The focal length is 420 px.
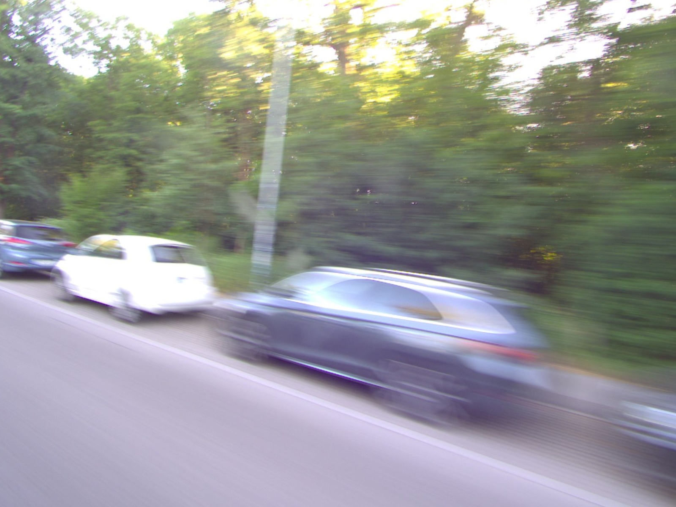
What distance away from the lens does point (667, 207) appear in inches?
284

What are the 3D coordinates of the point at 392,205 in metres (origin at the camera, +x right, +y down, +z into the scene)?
(1.27, -1.07, 9.65)

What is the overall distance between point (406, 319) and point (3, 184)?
28.2 m

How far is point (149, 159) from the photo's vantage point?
89.2ft

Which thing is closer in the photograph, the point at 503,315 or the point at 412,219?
the point at 503,315

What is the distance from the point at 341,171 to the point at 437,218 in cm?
294

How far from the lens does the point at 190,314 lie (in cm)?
857

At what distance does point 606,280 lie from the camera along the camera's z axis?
8068 mm

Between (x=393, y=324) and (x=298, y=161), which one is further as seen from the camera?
(x=298, y=161)

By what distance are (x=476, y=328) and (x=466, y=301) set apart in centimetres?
31

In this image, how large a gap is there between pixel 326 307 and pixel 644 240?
21.0ft

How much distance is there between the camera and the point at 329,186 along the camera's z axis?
11.2m

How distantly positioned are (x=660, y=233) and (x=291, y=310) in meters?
6.71

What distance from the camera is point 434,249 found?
9437 mm

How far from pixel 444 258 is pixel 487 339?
17.8ft

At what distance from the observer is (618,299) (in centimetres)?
779

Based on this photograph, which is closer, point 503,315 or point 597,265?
point 503,315

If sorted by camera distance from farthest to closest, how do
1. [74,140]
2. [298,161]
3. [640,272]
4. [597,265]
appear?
[74,140] > [298,161] > [597,265] > [640,272]

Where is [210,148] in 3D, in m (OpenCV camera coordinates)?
(-4.31, -3.43, 14.28)

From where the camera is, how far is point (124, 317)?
7462 millimetres

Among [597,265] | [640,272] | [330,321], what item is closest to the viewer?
[330,321]

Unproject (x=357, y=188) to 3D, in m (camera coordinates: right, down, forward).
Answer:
(0.60, -1.91, 12.85)

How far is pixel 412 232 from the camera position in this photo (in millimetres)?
11171
